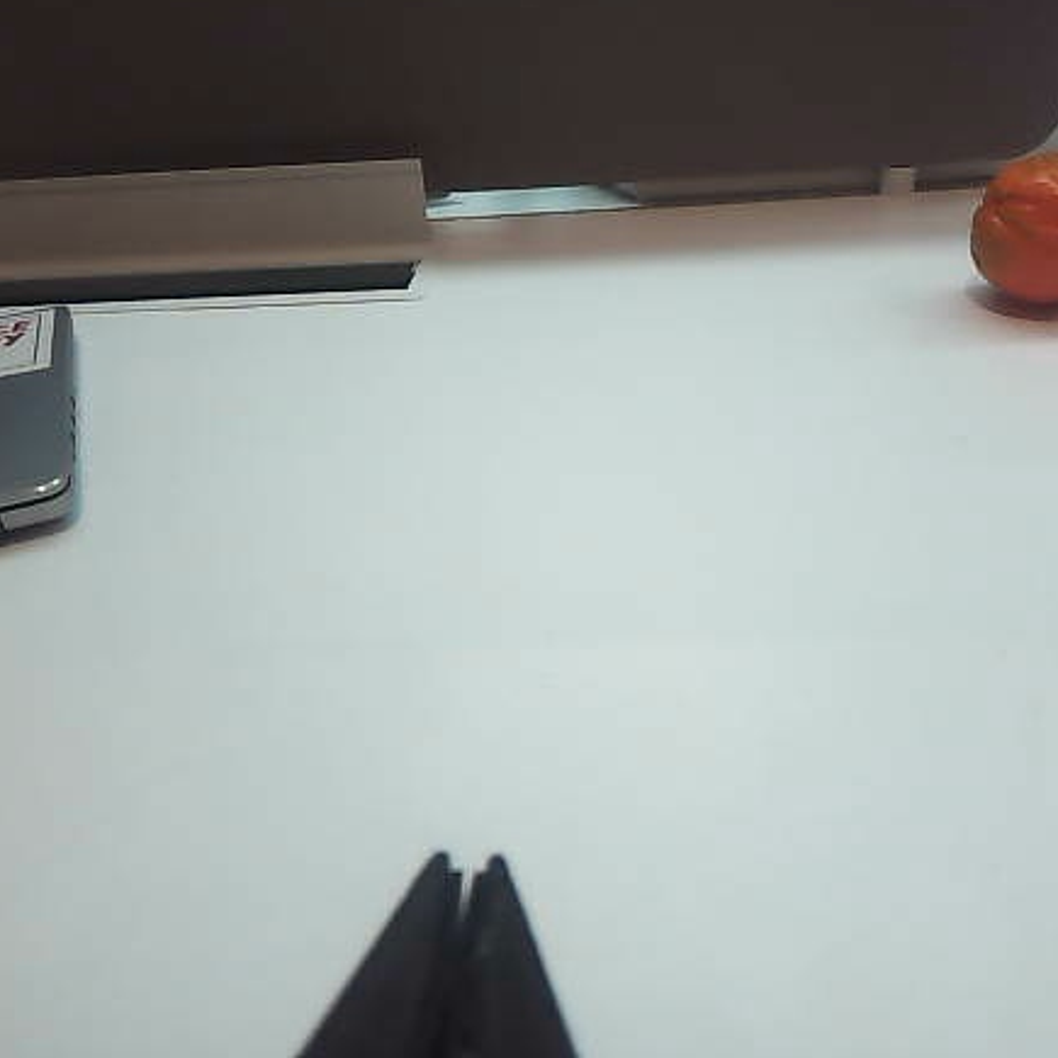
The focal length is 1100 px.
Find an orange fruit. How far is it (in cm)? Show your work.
Location: (1054, 232)
Edge pixels: (1054, 154), (1054, 302)
Size in the image = 302 − 154 = 148 px
Physical size ≈ 7.2 cm
Distance = focal length × physical size / size in the image = 1100 × 7.2 / 148 = 53.5 cm
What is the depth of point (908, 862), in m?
0.279
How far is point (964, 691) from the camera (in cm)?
33.0
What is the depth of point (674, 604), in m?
0.377
